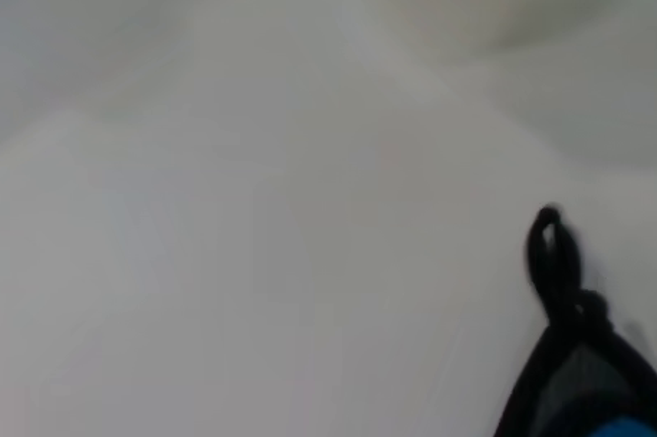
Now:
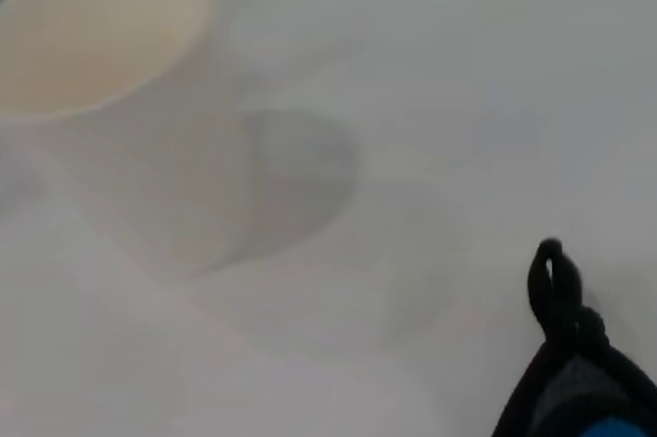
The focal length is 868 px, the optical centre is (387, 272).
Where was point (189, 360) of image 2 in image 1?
[437, 148]
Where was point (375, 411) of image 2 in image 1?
[629, 224]
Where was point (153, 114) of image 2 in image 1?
out of view
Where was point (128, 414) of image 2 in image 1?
[379, 195]
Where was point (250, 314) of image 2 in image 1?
[500, 107]
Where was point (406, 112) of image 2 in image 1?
out of view
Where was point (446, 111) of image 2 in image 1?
out of view
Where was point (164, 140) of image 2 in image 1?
out of view
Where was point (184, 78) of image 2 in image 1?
out of view
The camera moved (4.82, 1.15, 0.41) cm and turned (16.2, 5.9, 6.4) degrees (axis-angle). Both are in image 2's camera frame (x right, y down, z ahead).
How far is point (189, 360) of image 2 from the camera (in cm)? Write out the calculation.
Same point in image 1: (437, 148)
Lens distortion: small
With the camera's turn undone = (437, 148) rotated by (-16.2, -5.9, -6.4) degrees = (347, 395)
Parallax in x = 347 - 189 = 158 px
Pixels from centre = 347 - 387 = -40 px
Depth = (focal length × move right - pixels from centre × move ahead) / parallax = (868 × 4.82 - (-40) × 0.41) / 158 = (4183.76 - (-16.4)) / 158 = 4200.16 / 158 = 26.6 cm
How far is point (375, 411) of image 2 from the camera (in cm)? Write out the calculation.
Same point in image 1: (629, 224)
Lens distortion: small
With the camera's turn undone = (629, 224) rotated by (-16.2, -5.9, -6.4) degrees = (546, 449)
Parallax in x = 546 - 375 = 171 px
Pixels from centre = 546 - 387 = 159 px
Depth = (focal length × move right - pixels from centre × move ahead) / parallax = (868 × 4.82 - 159 × 0.41) / 171 = (4183.76 - 65.19) / 171 = 4118.57 / 171 = 24.1 cm
